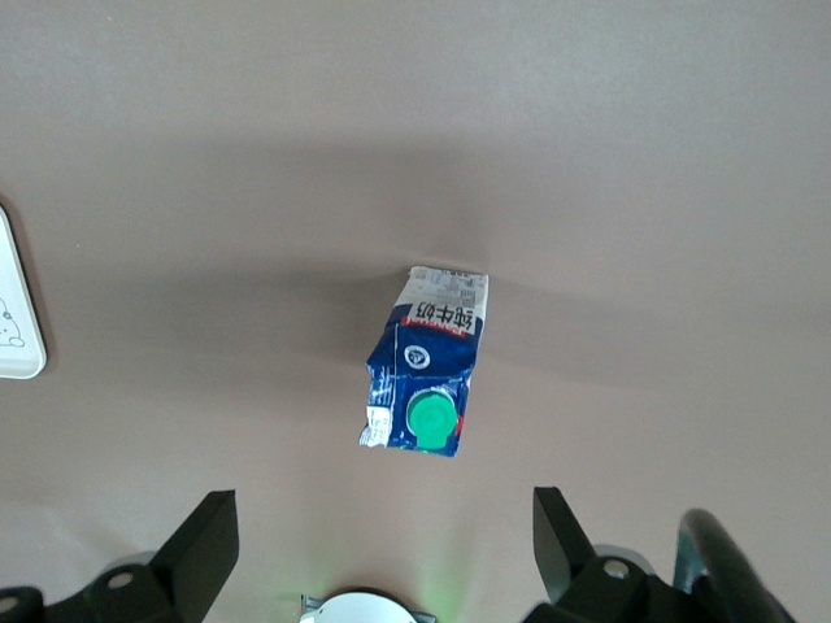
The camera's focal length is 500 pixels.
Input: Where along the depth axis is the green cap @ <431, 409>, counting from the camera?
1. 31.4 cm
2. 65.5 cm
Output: 1. 31.4 cm
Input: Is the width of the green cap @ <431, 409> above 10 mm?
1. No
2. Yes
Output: 2. Yes
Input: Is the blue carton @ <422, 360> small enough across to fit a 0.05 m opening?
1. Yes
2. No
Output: 2. No
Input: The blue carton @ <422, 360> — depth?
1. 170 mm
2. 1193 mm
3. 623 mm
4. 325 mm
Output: 4. 325 mm
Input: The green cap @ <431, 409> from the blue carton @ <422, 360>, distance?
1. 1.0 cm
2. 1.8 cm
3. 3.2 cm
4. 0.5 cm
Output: 3. 3.2 cm
